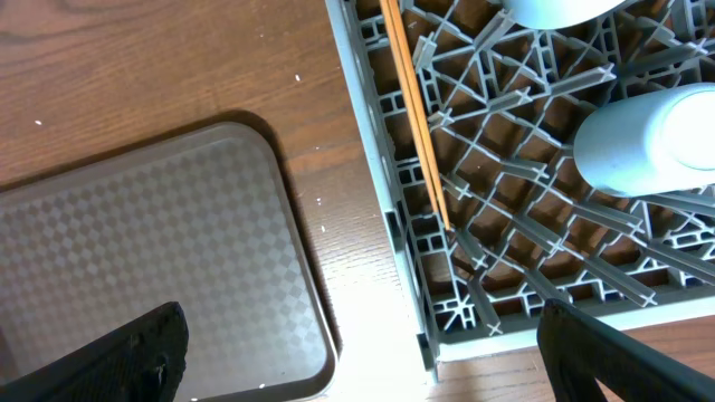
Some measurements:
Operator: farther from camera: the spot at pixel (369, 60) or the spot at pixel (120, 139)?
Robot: the spot at pixel (120, 139)
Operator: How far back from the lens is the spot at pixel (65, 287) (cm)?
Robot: 41.5 centimeters
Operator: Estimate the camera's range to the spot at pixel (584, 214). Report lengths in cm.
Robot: 30.5 centimeters
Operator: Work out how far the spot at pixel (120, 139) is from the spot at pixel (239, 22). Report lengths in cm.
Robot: 17.7 centimeters
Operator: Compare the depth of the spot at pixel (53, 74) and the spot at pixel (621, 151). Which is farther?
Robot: the spot at pixel (53, 74)
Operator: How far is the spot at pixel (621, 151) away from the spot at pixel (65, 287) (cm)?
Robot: 55.3 centimeters
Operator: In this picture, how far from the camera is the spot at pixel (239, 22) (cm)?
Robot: 34.6 centimeters
